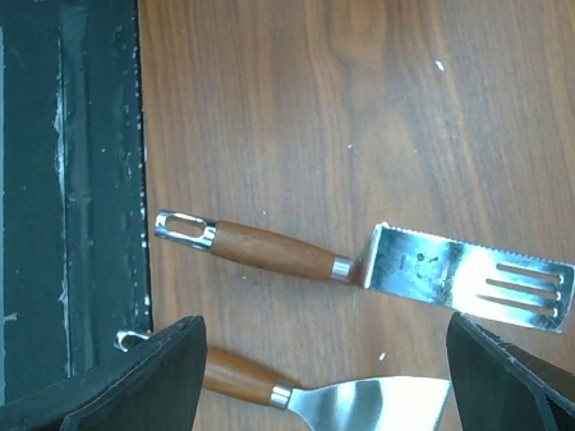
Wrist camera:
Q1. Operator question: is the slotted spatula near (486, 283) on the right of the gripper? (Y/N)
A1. Y

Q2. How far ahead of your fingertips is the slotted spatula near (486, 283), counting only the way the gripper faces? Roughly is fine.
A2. 13 cm

